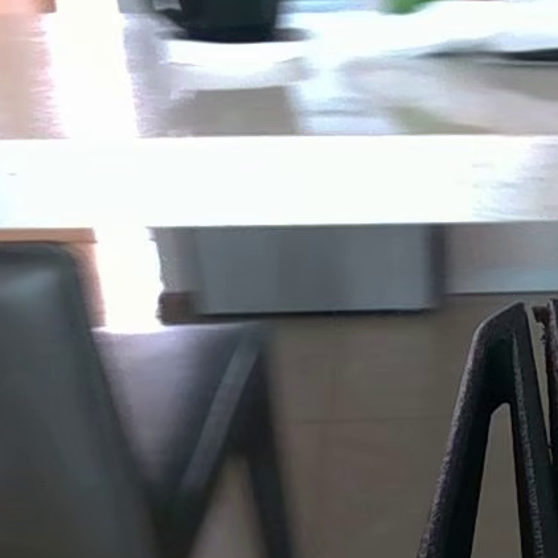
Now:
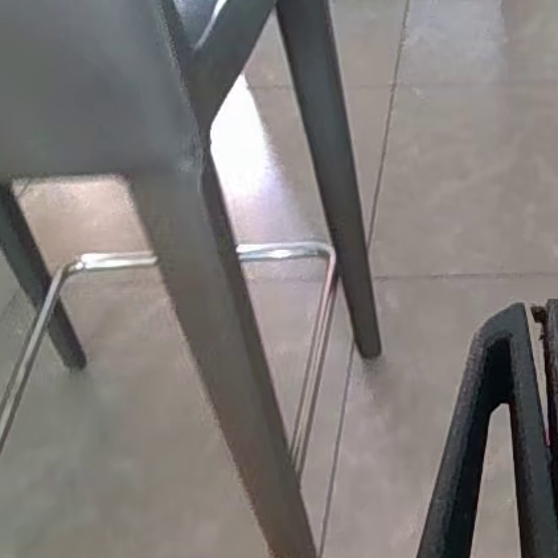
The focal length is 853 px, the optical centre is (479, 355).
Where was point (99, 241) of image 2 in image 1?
out of view
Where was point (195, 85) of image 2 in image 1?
out of view
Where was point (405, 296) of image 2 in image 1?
out of view
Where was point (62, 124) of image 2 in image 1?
out of view
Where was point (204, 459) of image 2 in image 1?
out of view
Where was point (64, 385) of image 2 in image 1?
out of view
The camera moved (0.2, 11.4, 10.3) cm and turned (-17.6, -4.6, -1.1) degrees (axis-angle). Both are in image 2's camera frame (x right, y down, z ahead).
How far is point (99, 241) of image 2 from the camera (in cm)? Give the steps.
Same point in image 1: out of view, so can't triangulate
Estimated depth ≈ 135.2 cm
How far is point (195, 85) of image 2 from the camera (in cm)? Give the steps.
Same point in image 1: out of view, so can't triangulate
Estimated depth ≈ 45.5 cm
